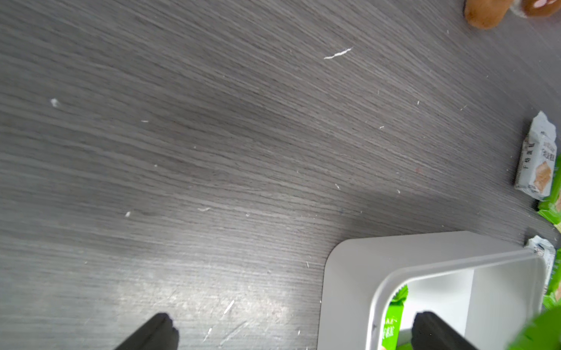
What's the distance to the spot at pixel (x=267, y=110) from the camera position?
6.4 inches.
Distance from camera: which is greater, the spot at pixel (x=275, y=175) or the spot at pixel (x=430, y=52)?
The spot at pixel (x=430, y=52).
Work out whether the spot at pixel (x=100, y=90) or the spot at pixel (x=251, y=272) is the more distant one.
The spot at pixel (x=251, y=272).
